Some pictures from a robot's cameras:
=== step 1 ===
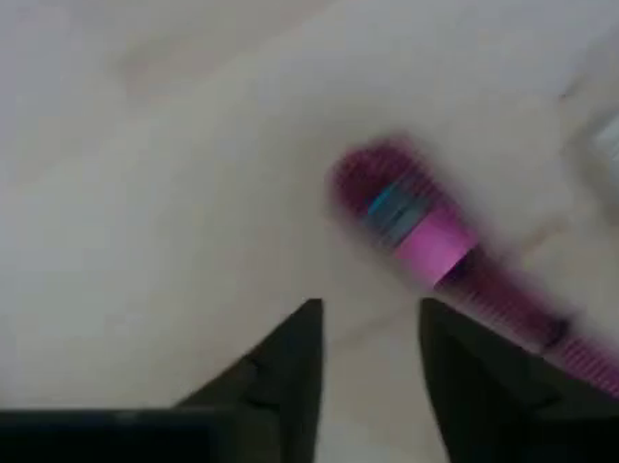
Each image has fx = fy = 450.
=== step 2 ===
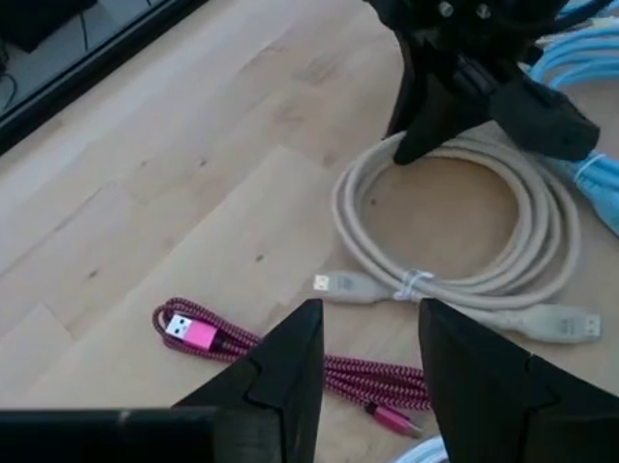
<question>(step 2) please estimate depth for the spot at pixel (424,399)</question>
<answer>About 22.8 cm.</answer>
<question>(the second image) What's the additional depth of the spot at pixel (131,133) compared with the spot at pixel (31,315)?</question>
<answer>About 8.2 cm.</answer>
